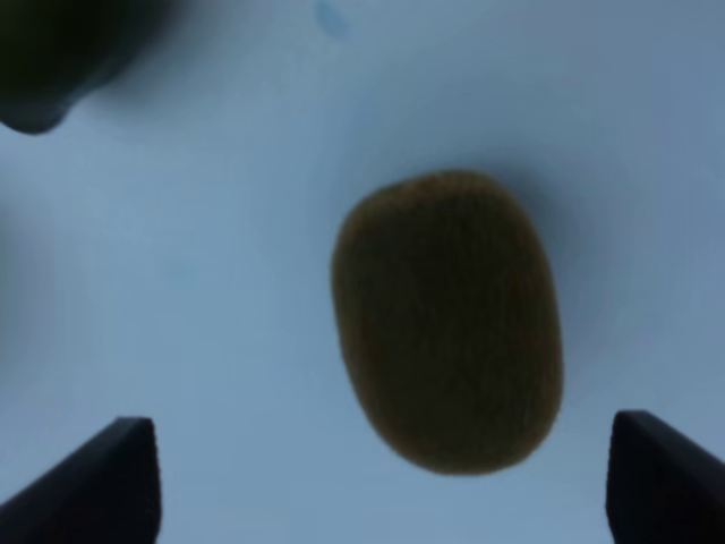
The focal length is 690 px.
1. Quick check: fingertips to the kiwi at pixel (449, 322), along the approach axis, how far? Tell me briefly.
Roughly 1.9 inches.
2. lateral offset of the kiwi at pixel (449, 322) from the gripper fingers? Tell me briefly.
It comes to 0.8 inches right.
